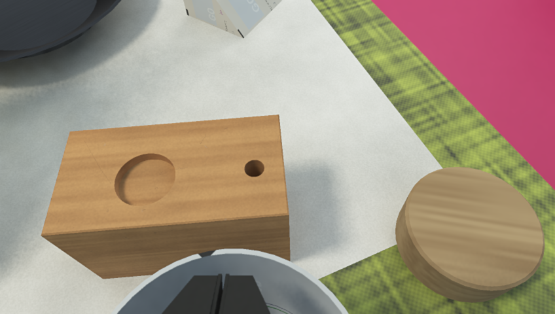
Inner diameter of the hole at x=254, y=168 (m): 0.007m
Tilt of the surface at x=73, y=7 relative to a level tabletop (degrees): 0 degrees
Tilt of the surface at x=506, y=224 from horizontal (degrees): 0 degrees
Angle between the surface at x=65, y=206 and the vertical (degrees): 90 degrees
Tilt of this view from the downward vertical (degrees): 33 degrees
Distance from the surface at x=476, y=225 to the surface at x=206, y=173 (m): 0.103m
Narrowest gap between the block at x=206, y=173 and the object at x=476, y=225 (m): 0.045m
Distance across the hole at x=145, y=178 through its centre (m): 0.021m
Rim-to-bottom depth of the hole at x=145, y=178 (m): 0.004m
